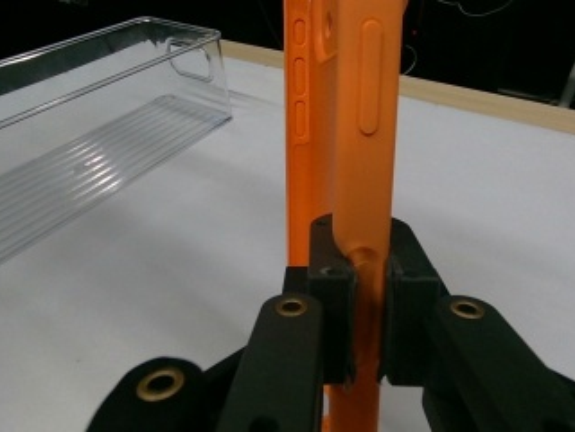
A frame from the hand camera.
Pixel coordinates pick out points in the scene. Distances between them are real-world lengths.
Euclidean distance point (x=486, y=384) to point (x=392, y=42) ... 55mm
point (x=466, y=261) distance from point (x=238, y=308) ... 128mm
camera range to point (x=238, y=308) ... 205mm
range point (x=135, y=197) to point (x=51, y=281) ... 78mm
point (x=392, y=42) vs point (x=135, y=198) nearer ... Point (x=392, y=42)
